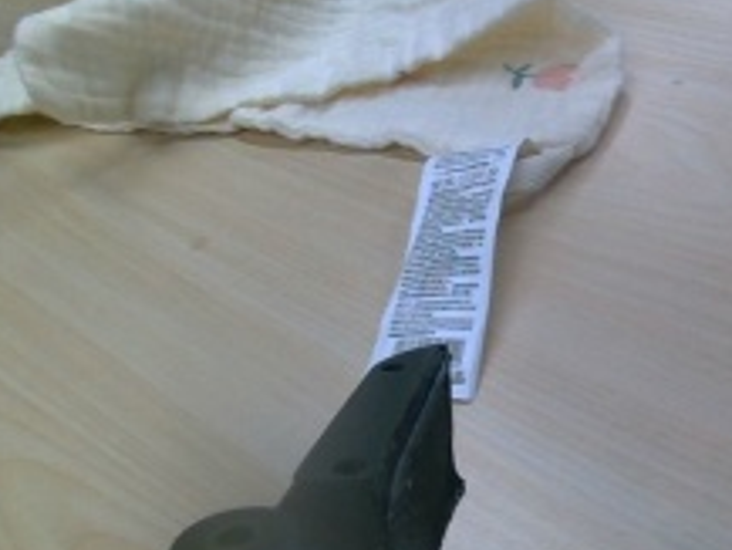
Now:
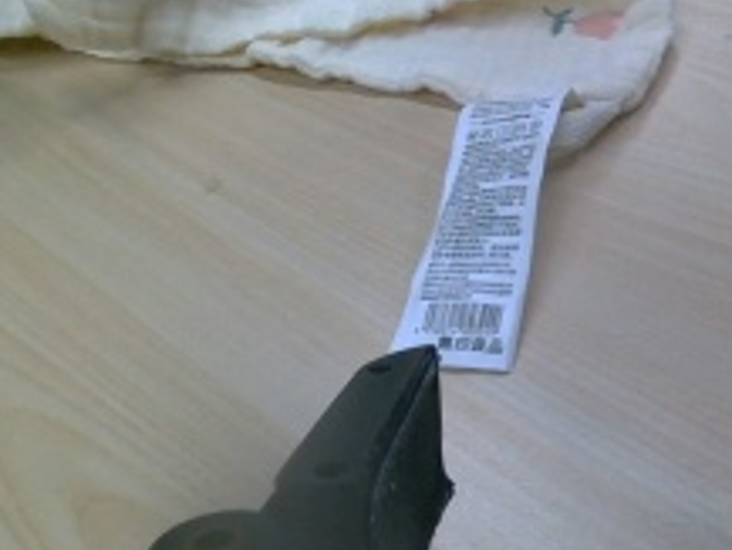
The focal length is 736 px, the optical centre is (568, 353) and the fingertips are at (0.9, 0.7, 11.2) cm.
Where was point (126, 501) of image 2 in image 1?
[117, 538]
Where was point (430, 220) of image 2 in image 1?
[397, 264]
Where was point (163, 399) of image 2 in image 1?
[152, 442]
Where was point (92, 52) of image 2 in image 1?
[88, 125]
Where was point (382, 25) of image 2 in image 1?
[355, 87]
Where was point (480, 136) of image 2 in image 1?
[443, 185]
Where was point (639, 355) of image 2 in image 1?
[592, 380]
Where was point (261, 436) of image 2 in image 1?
[244, 473]
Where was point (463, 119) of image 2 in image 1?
[428, 170]
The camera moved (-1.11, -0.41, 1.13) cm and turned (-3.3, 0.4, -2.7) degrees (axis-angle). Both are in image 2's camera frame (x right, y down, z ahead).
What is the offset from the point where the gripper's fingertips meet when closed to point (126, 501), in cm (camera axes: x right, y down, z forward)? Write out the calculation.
Match in image 1: (117, 538)
Lens distortion: small
Without the rotation = (117, 538) rotated by (3.3, -0.4, 2.7) degrees = (108, 473)
Shift in y = 473 − 501 = -28 px
Pixels from centre = 473 − 353 = 120 px
Depth = (focal length × move down − pixels from centre × move ahead) / shift = (736 × (-0.41) − 120 × 1.13) / (-28) = (-301.76 − 135.6) / (-28) = -437.36 / (-28) = 15.6 cm
Right of the camera = (x − centre x) × depth / focal length = (126 − 568) × 15.6 / 736 = -9.4 cm
Down from the camera = (y − centre y) × depth / focal length = (501 − 353) × 15.6 / 736 = 3.1 cm
From the fingertips = (right, down, depth) − fingertips = (-9.4, 3.1, 15.6) − (0.9, 0.7, 11.2) = (-10.3, 2.4, 4.4) cm
Would the fingertips close on that exact spot? no
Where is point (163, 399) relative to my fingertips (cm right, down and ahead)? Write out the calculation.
Match in image 1: (152, 442)
Lens distortion: small
Without the rotation = (152, 442) rotated by (3.3, -0.4, 2.7) degrees = (144, 380)
Shift in x = 144 − 163 = -19 px
Pixels from centre = 144 − 568 = -424 px
Depth = (focal length × move right − pixels from centre × move ahead) / shift = (736 × (-1.11) − (-424) × 1.13) / (-19) = (-816.96 − (-479.12)) / (-19) = -337.84 / (-19) = 17.8 cm
Right of the camera = (x − centre x) × depth / focal length = (163 − 568) × 17.8 / 736 = -9.8 cm
Down from the camera = (y − centre y) × depth / focal length = (399 − 353) × 17.8 / 736 = 1.1 cm
From the fingertips = (right, down, depth) − fingertips = (-9.8, 1.1, 17.8) − (0.9, 0.7, 11.2) = (-10.7, 0.4, 6.6) cm
Would the fingertips close on that exact spot? no
